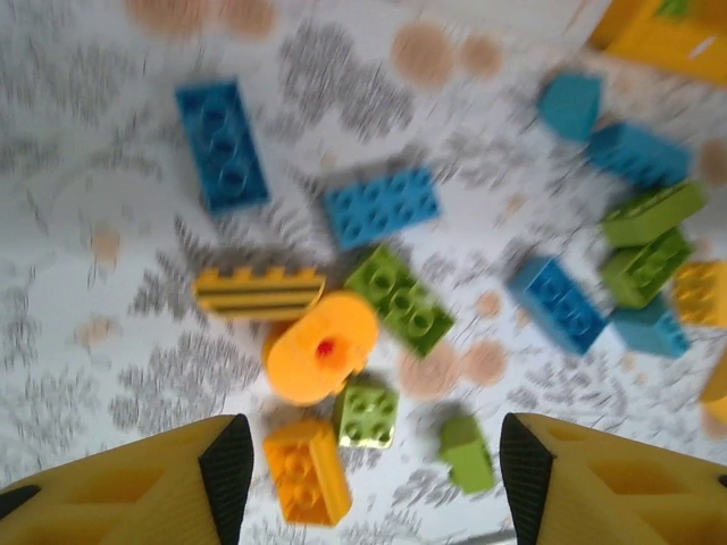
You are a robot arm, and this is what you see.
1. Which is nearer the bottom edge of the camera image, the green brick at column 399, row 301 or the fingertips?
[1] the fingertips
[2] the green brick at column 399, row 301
1
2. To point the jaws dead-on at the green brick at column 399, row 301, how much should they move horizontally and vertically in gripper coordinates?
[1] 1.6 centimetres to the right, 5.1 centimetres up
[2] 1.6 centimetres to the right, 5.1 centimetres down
2
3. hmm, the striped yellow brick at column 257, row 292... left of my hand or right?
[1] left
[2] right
1
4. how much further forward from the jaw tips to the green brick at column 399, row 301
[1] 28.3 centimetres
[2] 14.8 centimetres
2
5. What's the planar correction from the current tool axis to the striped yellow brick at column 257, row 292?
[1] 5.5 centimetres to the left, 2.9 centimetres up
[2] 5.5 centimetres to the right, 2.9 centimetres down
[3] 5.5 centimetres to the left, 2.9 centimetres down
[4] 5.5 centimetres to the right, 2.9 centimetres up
3
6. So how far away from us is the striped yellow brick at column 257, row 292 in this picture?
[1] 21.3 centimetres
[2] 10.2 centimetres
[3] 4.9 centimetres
1
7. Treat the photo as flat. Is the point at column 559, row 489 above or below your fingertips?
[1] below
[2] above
1
